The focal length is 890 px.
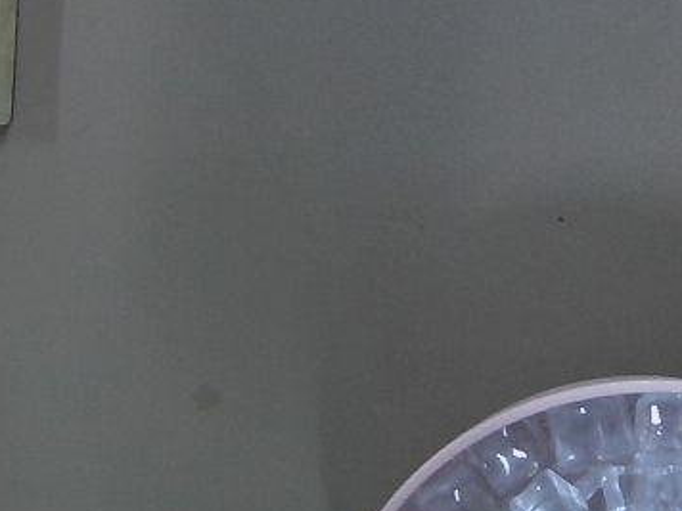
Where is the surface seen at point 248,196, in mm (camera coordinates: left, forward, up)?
(38, 365, 24)

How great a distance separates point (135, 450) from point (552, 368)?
0.18 meters

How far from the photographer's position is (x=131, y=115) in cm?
37.0

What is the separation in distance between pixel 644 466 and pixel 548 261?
9.5 cm

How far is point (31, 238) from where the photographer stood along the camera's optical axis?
385 millimetres

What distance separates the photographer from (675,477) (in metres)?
0.28

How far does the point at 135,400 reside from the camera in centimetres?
38.4

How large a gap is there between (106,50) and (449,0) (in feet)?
0.47

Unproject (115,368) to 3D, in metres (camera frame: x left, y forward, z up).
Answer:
(0.094, 0.384, -0.047)

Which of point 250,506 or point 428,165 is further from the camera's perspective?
point 250,506

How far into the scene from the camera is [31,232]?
0.39 meters

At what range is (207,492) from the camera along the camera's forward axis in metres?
0.38

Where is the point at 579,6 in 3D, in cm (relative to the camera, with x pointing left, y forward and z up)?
(-9.2, 33.0, 9.6)

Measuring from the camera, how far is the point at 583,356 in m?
0.34

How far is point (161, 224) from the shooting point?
1.224ft

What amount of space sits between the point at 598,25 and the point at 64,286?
0.24 metres

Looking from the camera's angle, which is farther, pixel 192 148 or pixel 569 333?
pixel 192 148

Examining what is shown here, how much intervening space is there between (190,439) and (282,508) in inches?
1.88

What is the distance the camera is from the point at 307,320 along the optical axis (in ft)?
1.20

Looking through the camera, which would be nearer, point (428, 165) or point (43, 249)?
point (428, 165)

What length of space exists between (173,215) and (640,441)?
0.20 metres
